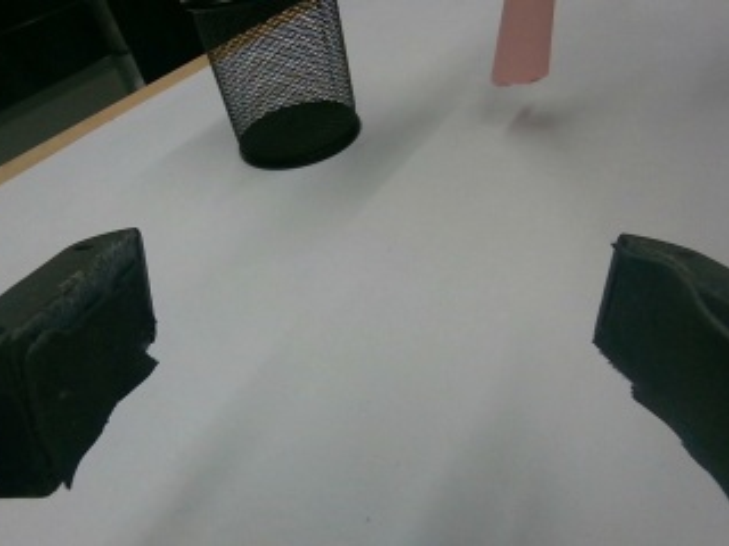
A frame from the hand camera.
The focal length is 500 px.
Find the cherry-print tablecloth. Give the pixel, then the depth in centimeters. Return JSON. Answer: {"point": null, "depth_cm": null}
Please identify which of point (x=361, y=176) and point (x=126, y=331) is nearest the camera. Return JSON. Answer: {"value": "point (x=126, y=331)"}
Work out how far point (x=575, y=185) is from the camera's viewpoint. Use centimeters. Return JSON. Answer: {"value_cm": 24.8}
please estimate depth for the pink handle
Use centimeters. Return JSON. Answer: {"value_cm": 26.1}
